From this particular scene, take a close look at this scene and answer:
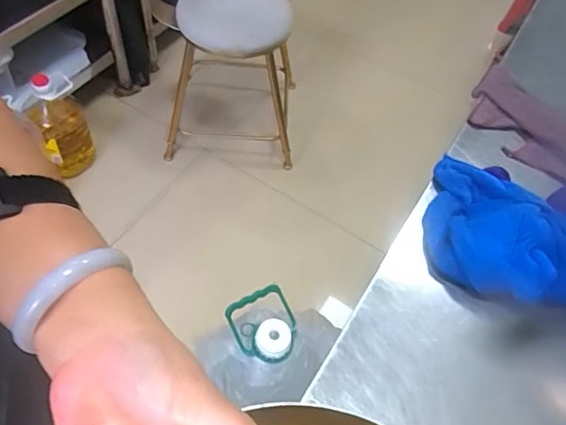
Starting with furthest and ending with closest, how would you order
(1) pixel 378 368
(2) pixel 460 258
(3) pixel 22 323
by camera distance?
1. (2) pixel 460 258
2. (1) pixel 378 368
3. (3) pixel 22 323

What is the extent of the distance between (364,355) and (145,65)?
1651mm

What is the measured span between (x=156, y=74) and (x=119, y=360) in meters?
1.963

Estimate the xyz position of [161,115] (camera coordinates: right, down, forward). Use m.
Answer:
(-0.459, -0.367, 1.809)

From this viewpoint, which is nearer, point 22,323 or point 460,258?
point 22,323

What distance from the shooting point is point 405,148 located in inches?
87.22

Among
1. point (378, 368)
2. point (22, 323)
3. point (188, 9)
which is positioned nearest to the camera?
point (22, 323)

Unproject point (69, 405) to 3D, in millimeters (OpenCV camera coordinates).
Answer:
(-98, 88, 228)

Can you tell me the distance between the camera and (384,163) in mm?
2216

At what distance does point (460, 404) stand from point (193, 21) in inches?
49.18

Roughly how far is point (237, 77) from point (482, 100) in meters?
1.314

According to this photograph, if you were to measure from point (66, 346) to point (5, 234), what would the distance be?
0.069 metres

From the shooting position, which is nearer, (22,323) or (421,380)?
(22,323)

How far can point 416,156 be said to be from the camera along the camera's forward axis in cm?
220.7

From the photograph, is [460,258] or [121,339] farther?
[460,258]

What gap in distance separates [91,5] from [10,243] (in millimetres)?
1677

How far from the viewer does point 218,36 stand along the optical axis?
138.5cm

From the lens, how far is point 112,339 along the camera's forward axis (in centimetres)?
22.5

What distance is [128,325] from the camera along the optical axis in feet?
0.755

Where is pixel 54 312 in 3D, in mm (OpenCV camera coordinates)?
(-112, 49, 241)

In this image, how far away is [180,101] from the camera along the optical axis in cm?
180.4

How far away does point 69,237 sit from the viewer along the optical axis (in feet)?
0.860

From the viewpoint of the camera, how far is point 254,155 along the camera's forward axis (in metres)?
1.737
